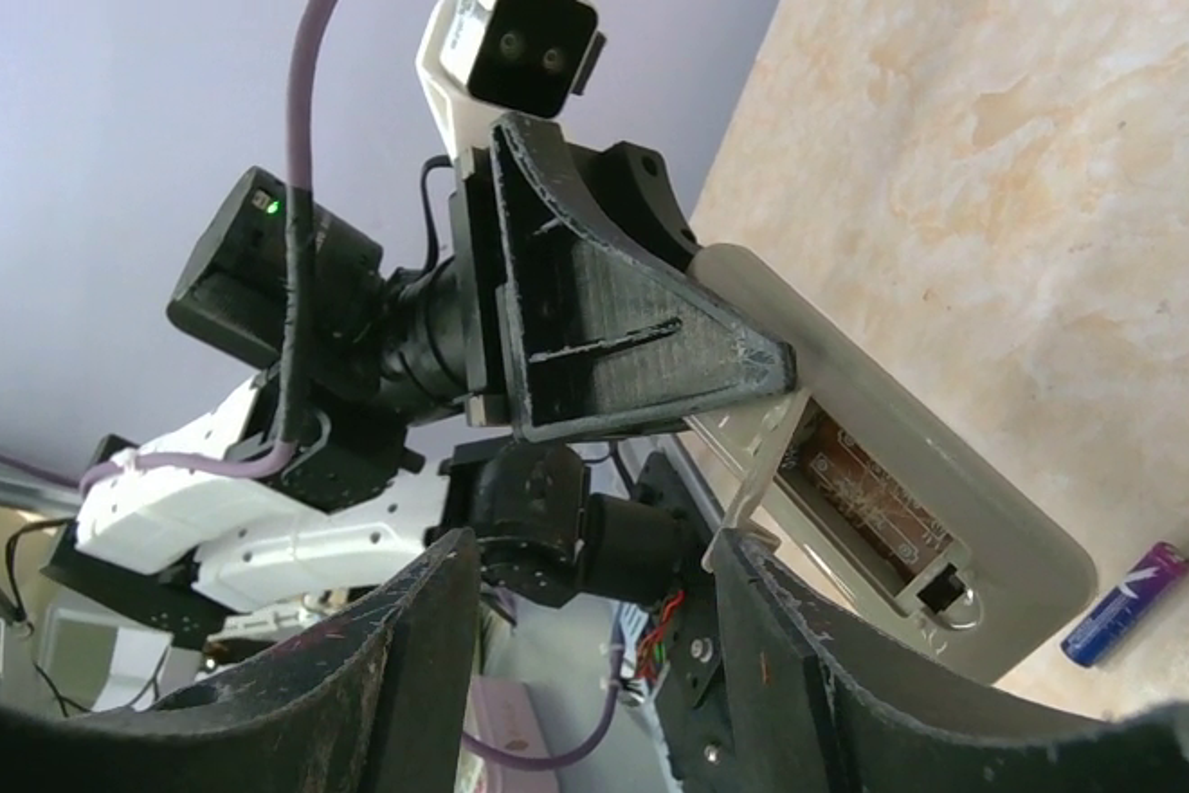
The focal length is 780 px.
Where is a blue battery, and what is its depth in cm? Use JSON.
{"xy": [1162, 566], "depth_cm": 21.2}
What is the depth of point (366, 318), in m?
0.293
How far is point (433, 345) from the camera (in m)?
0.277
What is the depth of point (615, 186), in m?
0.264
